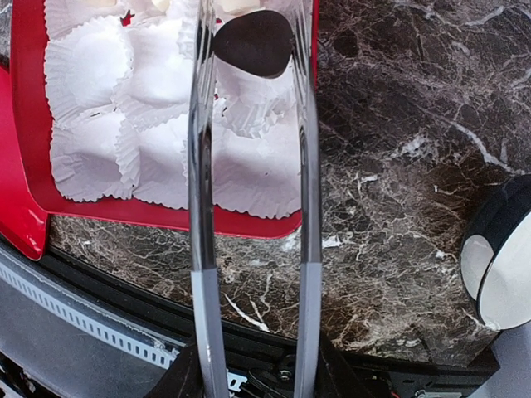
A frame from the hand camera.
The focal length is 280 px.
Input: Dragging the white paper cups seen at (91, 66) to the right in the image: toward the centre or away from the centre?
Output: toward the centre
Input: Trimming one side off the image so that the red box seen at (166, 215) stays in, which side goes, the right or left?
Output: right
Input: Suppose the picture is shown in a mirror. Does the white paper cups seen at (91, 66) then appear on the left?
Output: no
